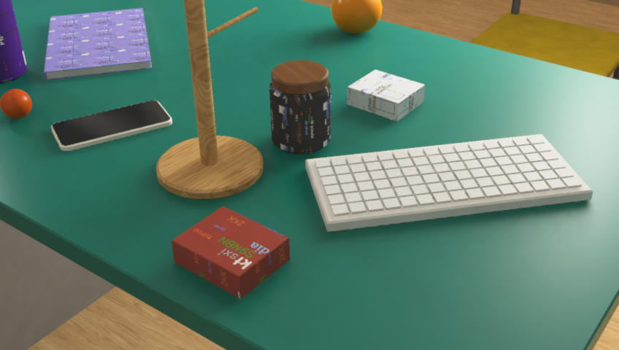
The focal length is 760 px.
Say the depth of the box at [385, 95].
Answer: 1011 mm
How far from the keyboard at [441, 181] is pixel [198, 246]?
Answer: 290 mm
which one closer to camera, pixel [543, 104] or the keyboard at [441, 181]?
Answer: the keyboard at [441, 181]
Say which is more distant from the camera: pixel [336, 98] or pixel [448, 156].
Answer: pixel [336, 98]
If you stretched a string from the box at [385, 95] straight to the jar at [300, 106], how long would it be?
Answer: 162 mm
